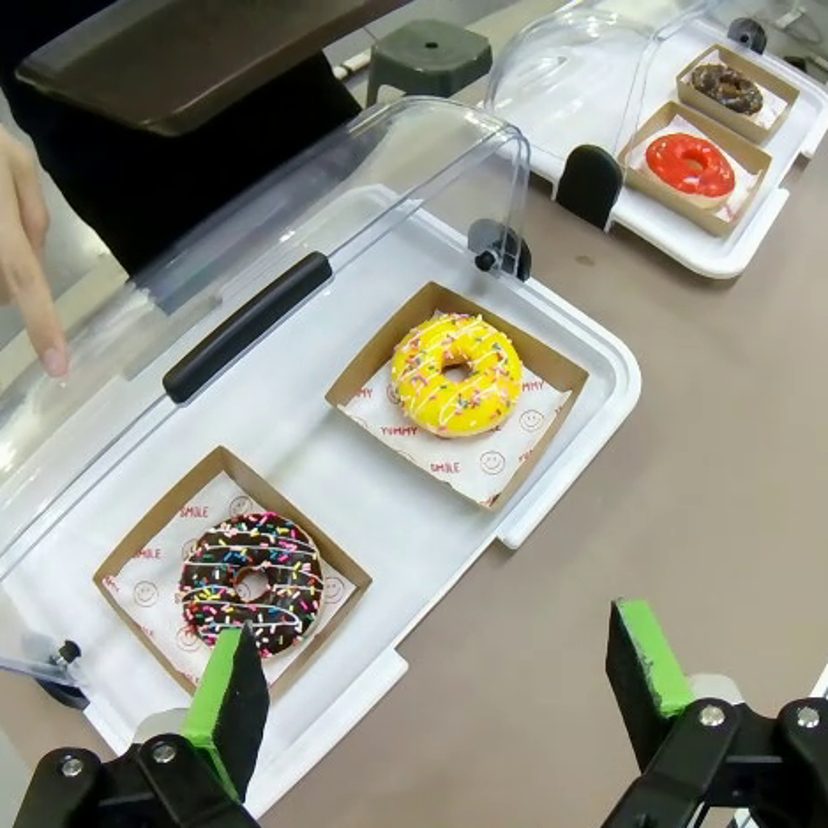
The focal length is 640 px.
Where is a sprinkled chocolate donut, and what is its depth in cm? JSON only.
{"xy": [269, 546], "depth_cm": 38.3}
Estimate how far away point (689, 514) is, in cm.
43.9
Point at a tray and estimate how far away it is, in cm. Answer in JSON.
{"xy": [311, 454], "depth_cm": 45.0}
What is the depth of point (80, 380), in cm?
27.4
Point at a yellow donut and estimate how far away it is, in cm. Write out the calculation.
Location: (452, 410)
Edge pixels: (392, 376), (521, 376)
Size in the image = 521 - 392 = 129 px
Real size ≈ 9.1 cm
Depth = focal length * real size / size in the image = 640 * 9.1 / 129 = 45.1 cm
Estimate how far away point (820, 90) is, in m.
0.641
